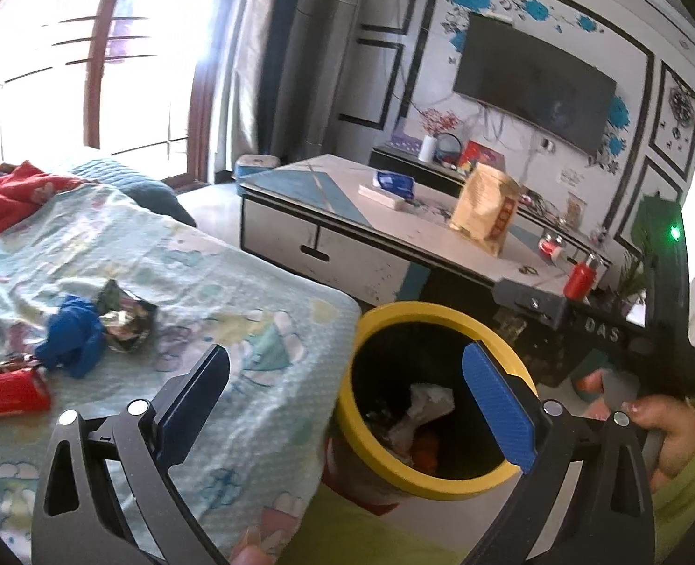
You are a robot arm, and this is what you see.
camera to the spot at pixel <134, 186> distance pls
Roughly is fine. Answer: Estimated at 61cm.
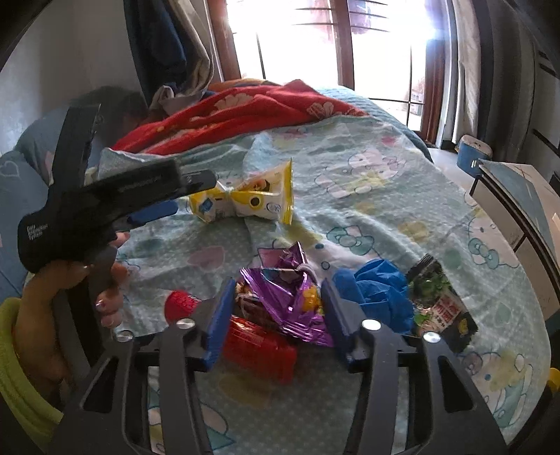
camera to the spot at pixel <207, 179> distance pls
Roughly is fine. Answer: Estimated at 17cm.
